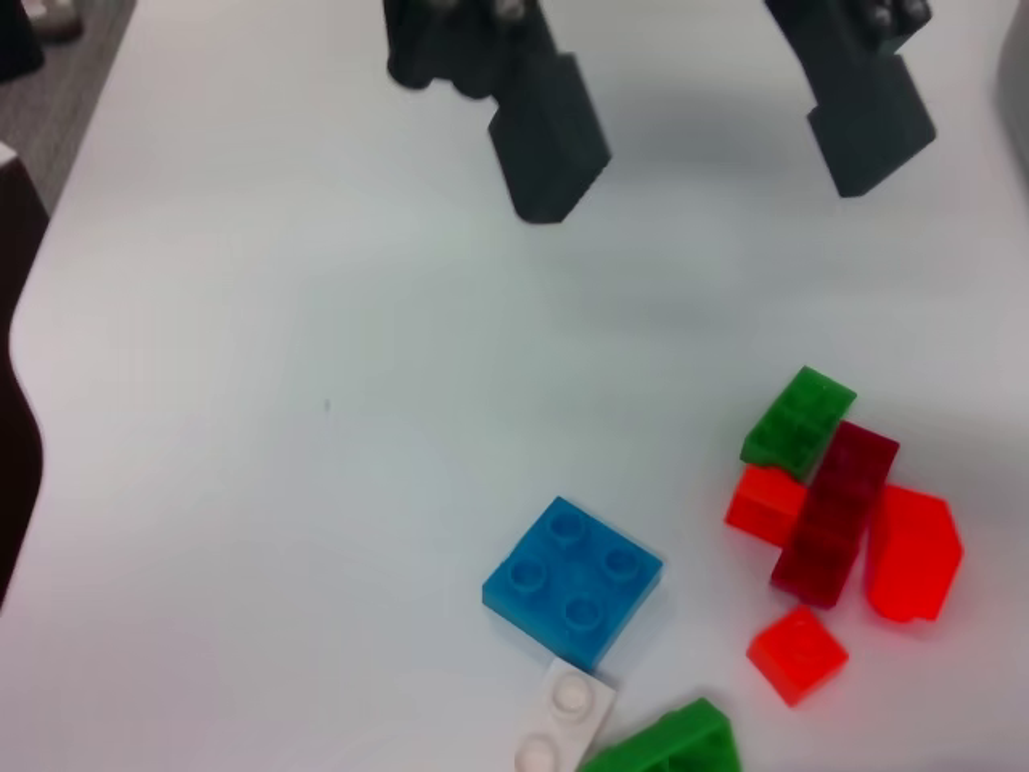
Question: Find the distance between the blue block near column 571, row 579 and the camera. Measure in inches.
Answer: From the viewpoint of this photo, the blue block near column 571, row 579 is 9.1in away.

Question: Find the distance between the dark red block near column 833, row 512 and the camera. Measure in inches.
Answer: From the viewpoint of this photo, the dark red block near column 833, row 512 is 9.4in away.

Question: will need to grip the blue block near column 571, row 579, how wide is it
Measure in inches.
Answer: A gripper closing on the blue block near column 571, row 579 needs an opening of about 1.3in.

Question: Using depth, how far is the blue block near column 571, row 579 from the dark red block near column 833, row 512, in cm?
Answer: Measured in 3D, the distance from the blue block near column 571, row 579 to the dark red block near column 833, row 512 is 6.7cm.

